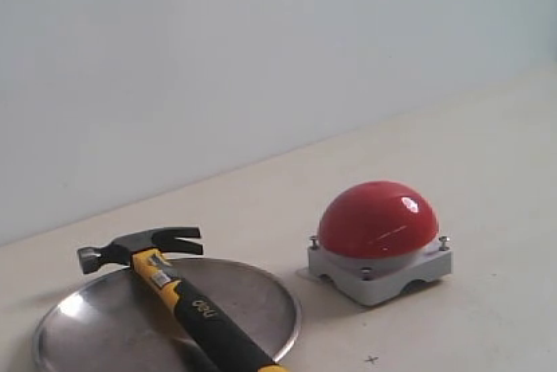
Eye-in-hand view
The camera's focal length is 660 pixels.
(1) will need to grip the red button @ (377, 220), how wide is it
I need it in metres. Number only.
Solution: 0.087
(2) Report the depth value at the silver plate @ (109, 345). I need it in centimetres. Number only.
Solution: 51.1
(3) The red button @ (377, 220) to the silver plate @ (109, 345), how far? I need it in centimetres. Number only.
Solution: 22.7
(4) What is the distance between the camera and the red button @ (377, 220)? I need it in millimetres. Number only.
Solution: 506
